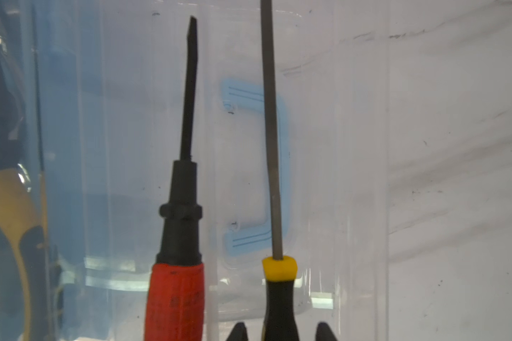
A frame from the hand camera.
> Reading the picture like a line of English text, which of the orange screwdriver at [172, 321] or the black screwdriver at [281, 296] would you reach first?
The orange screwdriver.
> In 'from the camera, the orange screwdriver at [172, 321] is on the ___ of the black screwdriver at [281, 296]', which option is incorrect, left or right?
Right.
